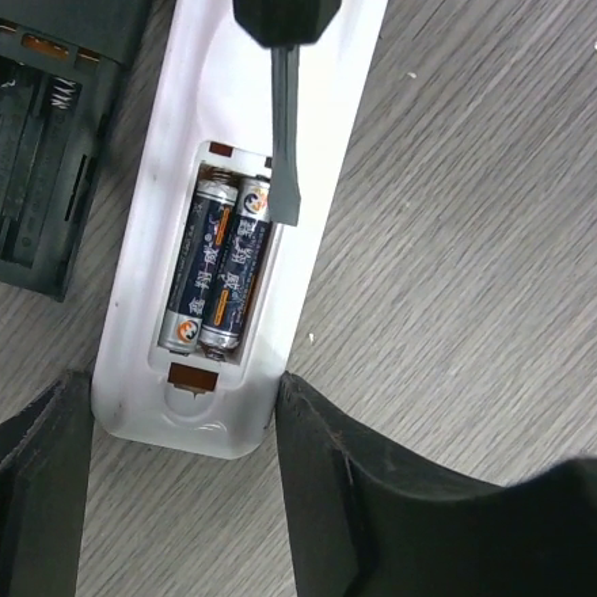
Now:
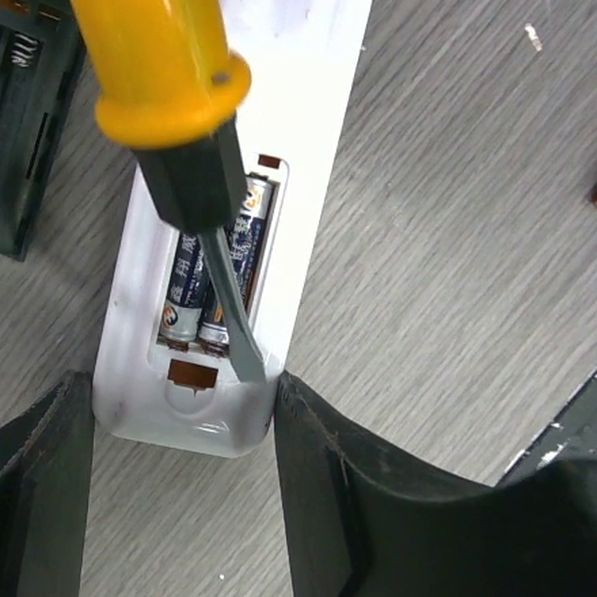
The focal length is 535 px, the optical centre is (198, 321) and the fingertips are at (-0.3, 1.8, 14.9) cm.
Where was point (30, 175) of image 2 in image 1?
[69, 216]
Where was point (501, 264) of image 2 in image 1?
[563, 299]
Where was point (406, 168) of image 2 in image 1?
[459, 200]
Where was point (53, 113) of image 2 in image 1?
[92, 155]
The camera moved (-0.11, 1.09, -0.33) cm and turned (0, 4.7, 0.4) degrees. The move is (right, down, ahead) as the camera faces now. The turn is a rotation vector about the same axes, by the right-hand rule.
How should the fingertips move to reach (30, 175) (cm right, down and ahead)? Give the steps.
In image 1: (69, 216)
Lens distortion: small
Corrected for the turn = (69, 216) rotated by (0, -4.7, -0.4) degrees = (21, 215)
Parallax in y = 215 − 175 = 40 px
Pixels from centre = 215 − 321 = -106 px
Depth = (focal length × move down − pixels from centre × move ahead) ÷ parallax = (535 × 1.09 − (-106) × (-0.33)) ÷ 40 = (583.15 − 34.98) ÷ 40 = 548.17 ÷ 40 = 13.7 cm
Right of the camera = (x − centre x) × depth ÷ focal length = (30 − 198) × 13.7 ÷ 535 = -4.3 cm
Down from the camera = (y − centre y) × depth ÷ focal length = (175 − 321) × 13.7 ÷ 535 = -3.7 cm
From the fingertips = (right, down, depth) − fingertips = (-4.3, -3.7, 13.7) − (-0.3, 1.8, 14.9) = (-4.0, -5.5, -1.2) cm
Between the fingers? no
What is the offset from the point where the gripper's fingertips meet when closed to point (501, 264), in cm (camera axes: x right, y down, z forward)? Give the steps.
In image 1: (563, 299)
Lens distortion: small
Corrected for the turn = (563, 299) rotated by (0, -4.7, -0.4) degrees = (502, 298)
Parallax in y = 298 − 264 = 34 px
Pixels from centre = 298 − 321 = -23 px
Depth = (focal length × move down − pixels from centre × move ahead) ÷ parallax = (535 × 1.09 − (-23) × (-0.33)) ÷ 34 = (583.15 − 7.59) ÷ 34 = 575.56 ÷ 34 = 16.9 cm
Right of the camera = (x − centre x) × depth ÷ focal length = (501 − 198) × 16.9 ÷ 535 = 9.6 cm
Down from the camera = (y − centre y) × depth ÷ focal length = (264 − 321) × 16.9 ÷ 535 = -1.8 cm
From the fingertips = (right, down, depth) − fingertips = (9.6, -1.8, 16.9) − (-0.3, 1.8, 14.9) = (9.9, -3.6, 2.0) cm
Between the fingers? no
